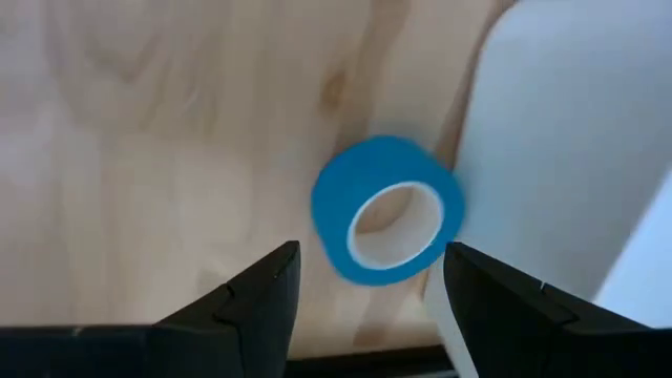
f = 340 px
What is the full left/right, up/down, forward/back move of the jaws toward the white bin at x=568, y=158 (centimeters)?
Right by 6.0 cm, up by 3.0 cm, forward by 0.4 cm

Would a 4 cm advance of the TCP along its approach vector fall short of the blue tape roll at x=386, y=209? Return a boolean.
True

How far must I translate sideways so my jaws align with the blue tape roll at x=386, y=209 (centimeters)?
Right by 1.3 cm

